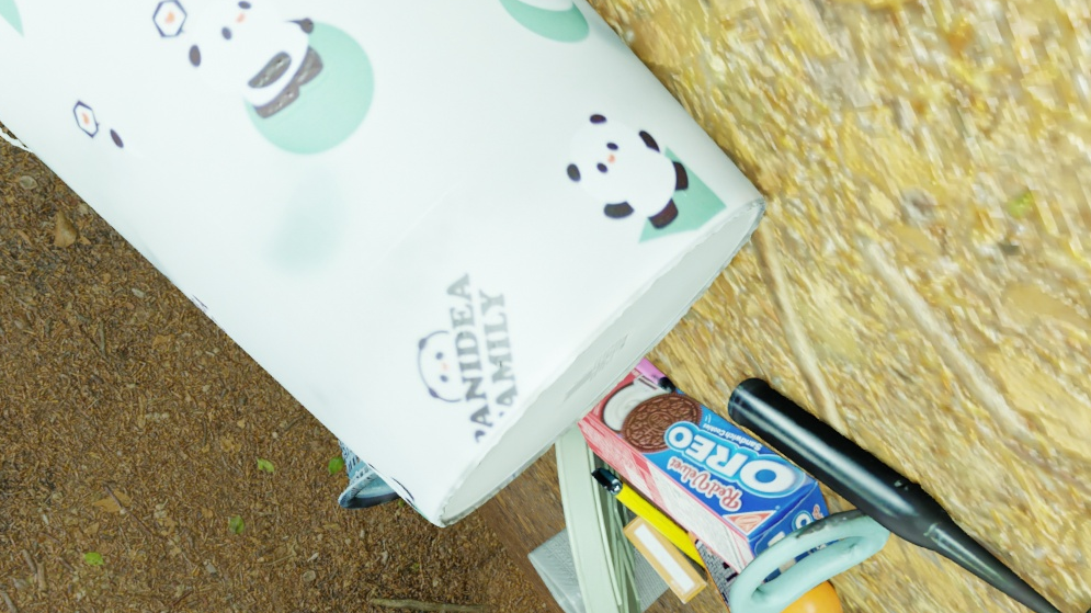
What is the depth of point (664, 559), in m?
0.842
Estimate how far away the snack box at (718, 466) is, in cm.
63.1
